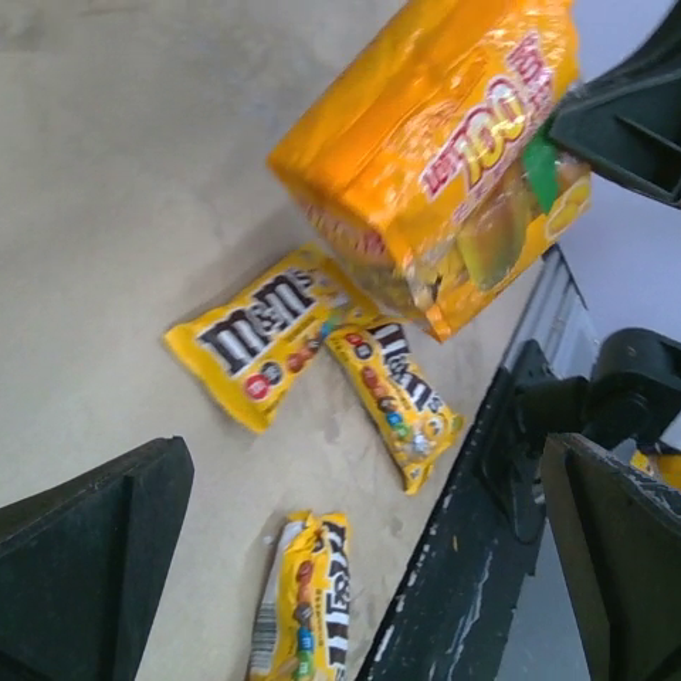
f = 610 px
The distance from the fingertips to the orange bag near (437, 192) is 12.4 cm.
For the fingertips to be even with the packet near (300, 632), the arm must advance 0.9 cm.
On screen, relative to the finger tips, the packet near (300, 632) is lower.
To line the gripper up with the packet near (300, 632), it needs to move 3.8 cm left.
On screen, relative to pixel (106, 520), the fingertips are higher.
